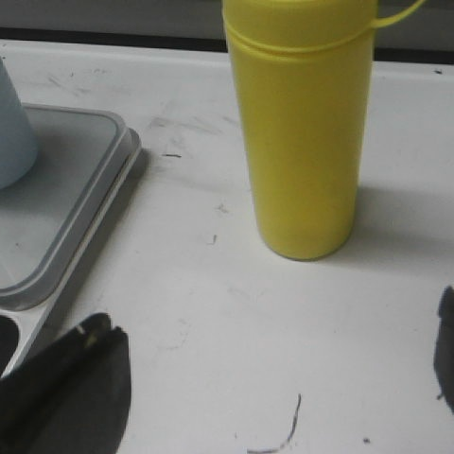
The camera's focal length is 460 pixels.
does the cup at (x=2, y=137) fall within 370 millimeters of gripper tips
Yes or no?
Yes
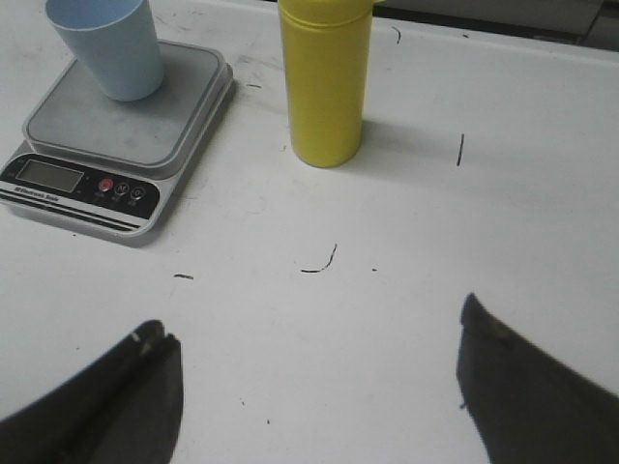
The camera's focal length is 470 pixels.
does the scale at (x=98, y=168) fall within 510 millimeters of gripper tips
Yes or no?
Yes
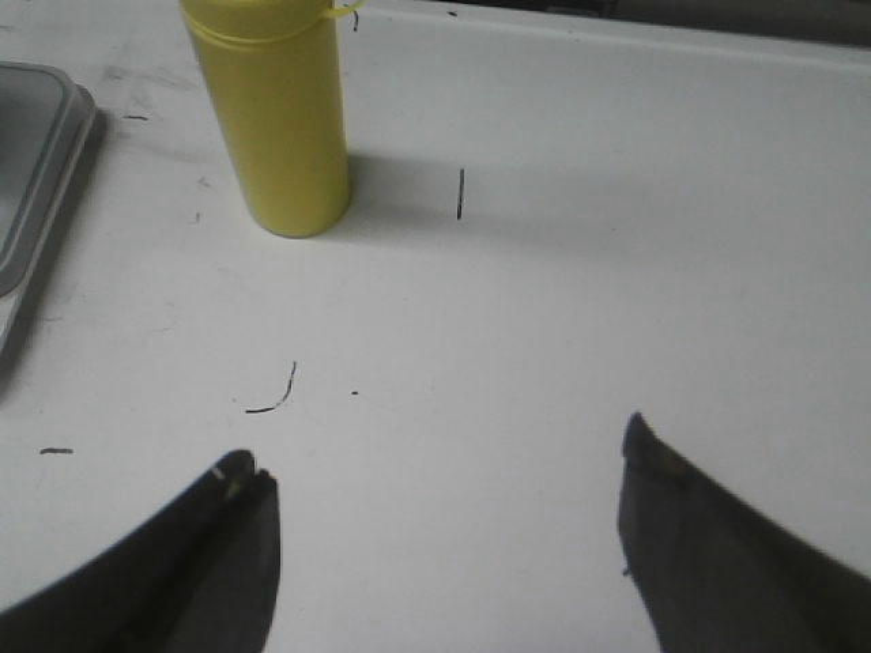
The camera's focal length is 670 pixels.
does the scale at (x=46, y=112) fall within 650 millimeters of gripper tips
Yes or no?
Yes
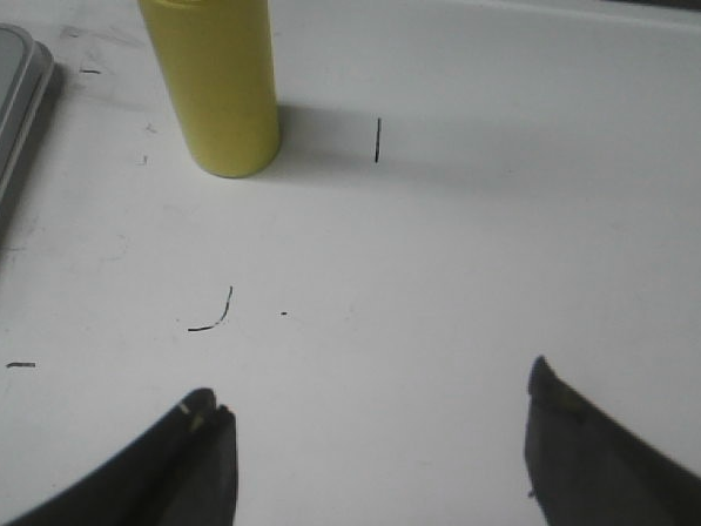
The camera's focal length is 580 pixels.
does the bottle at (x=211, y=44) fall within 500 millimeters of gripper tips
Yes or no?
Yes
